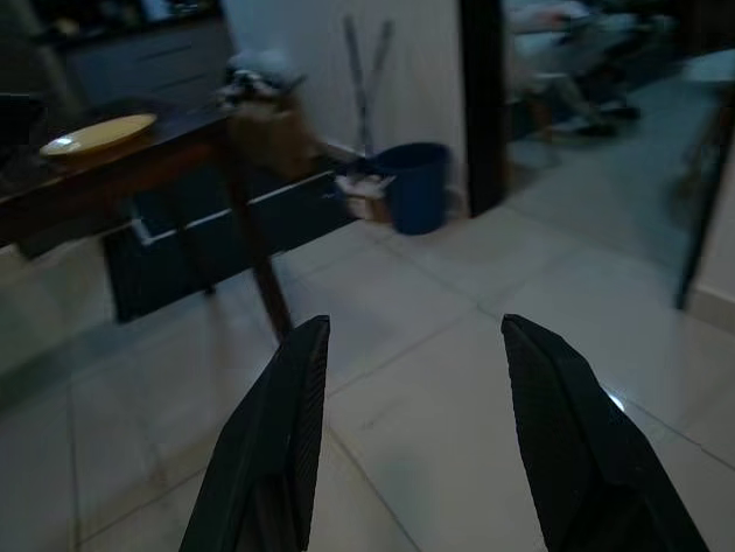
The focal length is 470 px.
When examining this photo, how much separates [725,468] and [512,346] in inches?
38.75

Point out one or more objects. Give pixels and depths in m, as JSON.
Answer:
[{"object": "yellow plate", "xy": [100, 132], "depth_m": 0.885}]

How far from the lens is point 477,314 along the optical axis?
125.1cm

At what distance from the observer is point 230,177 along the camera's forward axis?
2.984ft

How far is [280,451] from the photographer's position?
7.0cm

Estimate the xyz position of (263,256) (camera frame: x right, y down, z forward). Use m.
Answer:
(-0.225, -0.044, 1.015)

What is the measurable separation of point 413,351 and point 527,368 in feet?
3.634

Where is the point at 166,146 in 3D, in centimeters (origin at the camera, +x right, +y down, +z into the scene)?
(-35.5, -22.9, 82.1)

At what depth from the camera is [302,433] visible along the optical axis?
0.253 ft

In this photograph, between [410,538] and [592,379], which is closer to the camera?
[592,379]

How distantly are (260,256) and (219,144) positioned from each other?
0.824 ft

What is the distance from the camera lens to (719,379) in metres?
0.956

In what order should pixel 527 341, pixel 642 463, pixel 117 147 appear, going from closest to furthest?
1. pixel 642 463
2. pixel 527 341
3. pixel 117 147

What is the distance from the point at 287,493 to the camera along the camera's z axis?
2.73 inches

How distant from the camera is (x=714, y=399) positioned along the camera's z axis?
924mm

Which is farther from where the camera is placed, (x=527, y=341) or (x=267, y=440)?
(x=527, y=341)

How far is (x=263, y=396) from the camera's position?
7.9 centimetres

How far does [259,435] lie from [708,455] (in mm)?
1041
